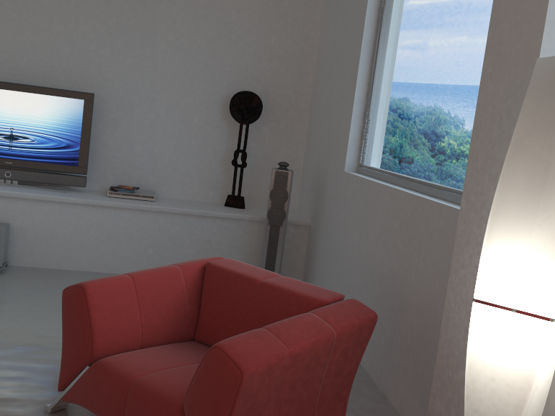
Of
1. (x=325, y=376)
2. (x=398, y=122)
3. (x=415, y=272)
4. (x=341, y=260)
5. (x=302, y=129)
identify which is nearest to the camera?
(x=325, y=376)

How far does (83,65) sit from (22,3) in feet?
2.46

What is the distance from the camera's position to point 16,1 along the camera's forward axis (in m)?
5.81

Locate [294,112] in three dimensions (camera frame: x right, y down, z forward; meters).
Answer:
(0.17, -0.96, 6.41)

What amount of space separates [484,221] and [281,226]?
10.5 feet

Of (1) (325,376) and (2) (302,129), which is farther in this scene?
(2) (302,129)

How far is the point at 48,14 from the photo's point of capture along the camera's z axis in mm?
5875

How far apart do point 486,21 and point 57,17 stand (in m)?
4.15

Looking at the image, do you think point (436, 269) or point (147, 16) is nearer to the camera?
point (436, 269)

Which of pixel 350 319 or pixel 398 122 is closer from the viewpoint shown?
pixel 350 319

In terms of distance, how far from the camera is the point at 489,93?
2.50m

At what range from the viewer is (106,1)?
19.5 ft

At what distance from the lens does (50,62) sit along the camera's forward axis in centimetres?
594

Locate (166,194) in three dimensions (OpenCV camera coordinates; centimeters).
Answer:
(-109, -13, 631)

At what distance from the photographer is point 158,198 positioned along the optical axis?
6.19 m

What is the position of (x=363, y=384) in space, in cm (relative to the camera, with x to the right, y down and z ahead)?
(53, 108, 390)

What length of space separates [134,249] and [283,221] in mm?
1362

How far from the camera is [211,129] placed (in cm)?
629

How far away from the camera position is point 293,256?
6.01 metres

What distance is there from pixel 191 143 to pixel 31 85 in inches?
60.6

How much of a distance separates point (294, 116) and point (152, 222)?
1800mm

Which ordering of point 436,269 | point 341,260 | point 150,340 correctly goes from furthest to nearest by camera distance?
point 341,260 → point 436,269 → point 150,340

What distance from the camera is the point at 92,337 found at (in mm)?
2819
